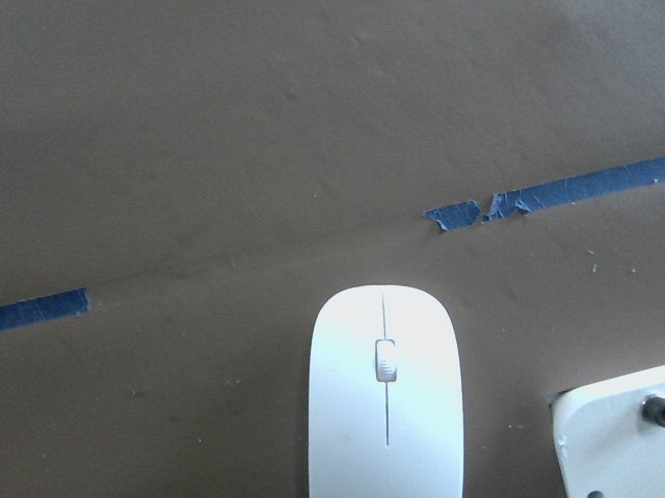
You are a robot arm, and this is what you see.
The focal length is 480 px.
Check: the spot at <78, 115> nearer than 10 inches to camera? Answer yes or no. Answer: yes
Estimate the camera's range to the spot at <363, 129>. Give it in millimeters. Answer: Around 194 millimeters.
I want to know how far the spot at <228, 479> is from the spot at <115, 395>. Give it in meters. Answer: Roughly 0.057 meters.
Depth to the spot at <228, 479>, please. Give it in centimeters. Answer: Its depth is about 19.6 centimeters.
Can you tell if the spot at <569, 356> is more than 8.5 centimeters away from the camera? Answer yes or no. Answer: yes
